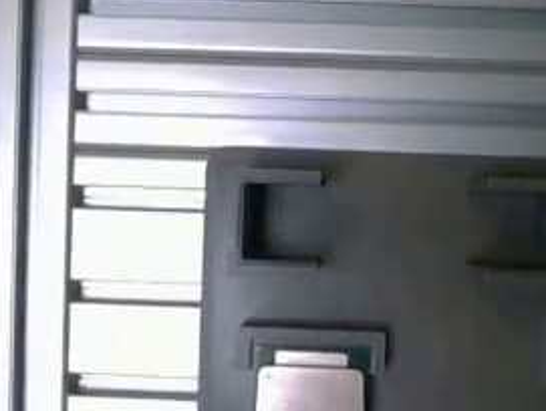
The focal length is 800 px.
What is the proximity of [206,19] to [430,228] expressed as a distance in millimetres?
126

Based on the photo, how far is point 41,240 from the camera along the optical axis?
337 mm

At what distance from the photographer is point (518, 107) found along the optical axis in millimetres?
325

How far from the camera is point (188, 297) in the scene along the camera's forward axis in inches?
13.17

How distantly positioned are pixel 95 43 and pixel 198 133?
0.057 meters

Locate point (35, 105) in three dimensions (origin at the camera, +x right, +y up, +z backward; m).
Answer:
(-0.099, 0.042, -0.338)

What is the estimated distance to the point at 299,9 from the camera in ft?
1.083

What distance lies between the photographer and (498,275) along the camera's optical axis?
0.288 meters

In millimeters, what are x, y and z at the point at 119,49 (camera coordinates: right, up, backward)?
(-63, 65, -336)

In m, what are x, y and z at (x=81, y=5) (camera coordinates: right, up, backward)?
(-0.080, 0.083, -0.337)

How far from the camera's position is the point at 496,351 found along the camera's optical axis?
0.320 m

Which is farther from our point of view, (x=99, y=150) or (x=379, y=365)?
(x=99, y=150)

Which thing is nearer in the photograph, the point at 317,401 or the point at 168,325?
the point at 317,401

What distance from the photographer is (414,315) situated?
0.321 meters

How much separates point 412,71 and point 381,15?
2.6cm

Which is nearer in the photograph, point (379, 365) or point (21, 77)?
point (379, 365)

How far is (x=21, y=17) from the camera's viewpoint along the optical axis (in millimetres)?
335

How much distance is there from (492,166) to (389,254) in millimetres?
55

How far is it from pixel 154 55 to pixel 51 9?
0.152ft

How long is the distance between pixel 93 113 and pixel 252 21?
0.076 meters

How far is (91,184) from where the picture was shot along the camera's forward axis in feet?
1.101
